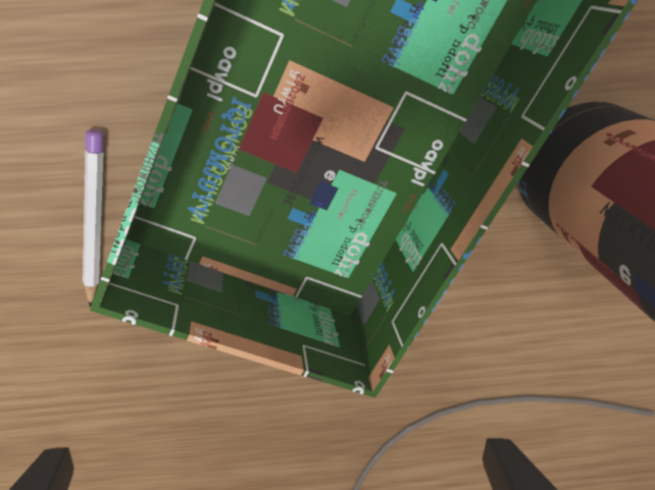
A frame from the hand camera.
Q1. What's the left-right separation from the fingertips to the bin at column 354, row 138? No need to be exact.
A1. Right by 38 mm

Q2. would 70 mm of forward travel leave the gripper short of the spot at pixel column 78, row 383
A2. Yes

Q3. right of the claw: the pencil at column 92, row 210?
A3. No

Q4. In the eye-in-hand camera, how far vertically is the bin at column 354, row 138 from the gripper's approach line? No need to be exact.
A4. Up by 17 mm

